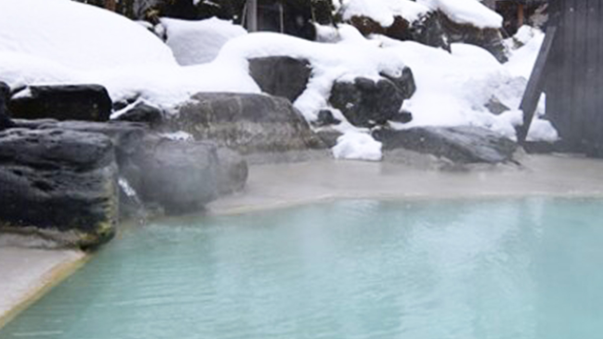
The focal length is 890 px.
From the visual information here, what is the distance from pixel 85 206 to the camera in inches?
195

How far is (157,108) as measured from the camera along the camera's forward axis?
795cm

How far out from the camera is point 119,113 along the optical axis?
775 centimetres

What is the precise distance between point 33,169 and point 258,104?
390cm

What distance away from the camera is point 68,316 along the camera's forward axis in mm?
3799

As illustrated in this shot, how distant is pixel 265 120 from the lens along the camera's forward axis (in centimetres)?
879

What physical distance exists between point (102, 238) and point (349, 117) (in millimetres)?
5507

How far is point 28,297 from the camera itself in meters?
3.93

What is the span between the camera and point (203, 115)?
832 centimetres

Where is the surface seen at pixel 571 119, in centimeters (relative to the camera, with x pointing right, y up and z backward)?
(308, 57, -1009)

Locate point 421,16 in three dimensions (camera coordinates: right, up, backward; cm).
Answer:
(219, 280, -1622)

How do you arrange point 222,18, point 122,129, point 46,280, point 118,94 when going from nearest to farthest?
point 46,280
point 122,129
point 118,94
point 222,18

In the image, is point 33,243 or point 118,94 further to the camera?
point 118,94

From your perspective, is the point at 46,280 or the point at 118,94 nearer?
the point at 46,280

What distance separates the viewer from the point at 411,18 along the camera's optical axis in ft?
52.5

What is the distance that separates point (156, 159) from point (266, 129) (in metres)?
2.82

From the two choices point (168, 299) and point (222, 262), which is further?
point (222, 262)

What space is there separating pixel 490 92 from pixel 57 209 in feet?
25.7

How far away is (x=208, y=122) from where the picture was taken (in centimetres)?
834

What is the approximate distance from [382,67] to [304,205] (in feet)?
15.3

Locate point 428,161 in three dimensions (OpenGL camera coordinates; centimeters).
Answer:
(124, 8, -864)

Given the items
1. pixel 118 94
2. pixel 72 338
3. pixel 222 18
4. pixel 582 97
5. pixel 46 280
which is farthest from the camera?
pixel 222 18

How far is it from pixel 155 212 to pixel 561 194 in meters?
3.18
